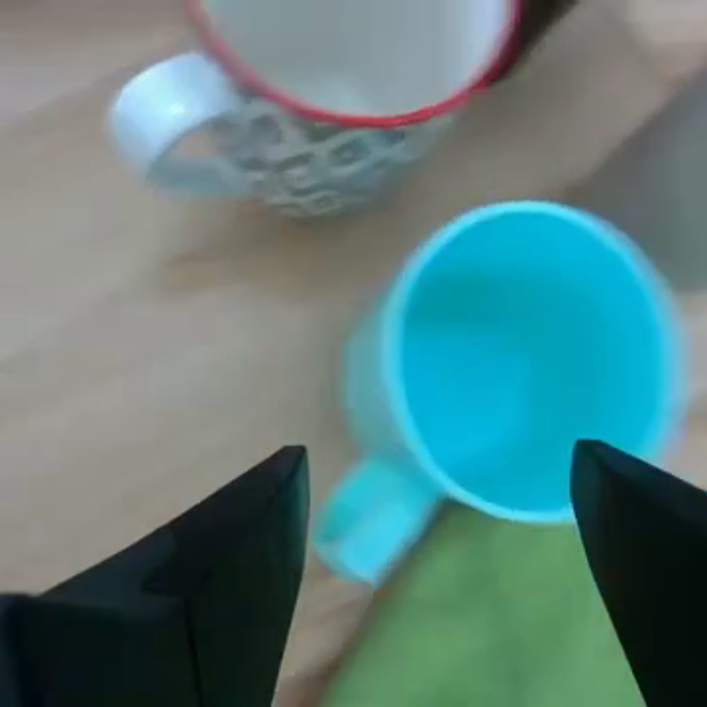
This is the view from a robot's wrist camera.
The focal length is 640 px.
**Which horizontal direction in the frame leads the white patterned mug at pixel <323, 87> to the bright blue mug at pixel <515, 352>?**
Right

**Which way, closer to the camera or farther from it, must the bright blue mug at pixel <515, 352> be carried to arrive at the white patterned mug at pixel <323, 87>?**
Closer

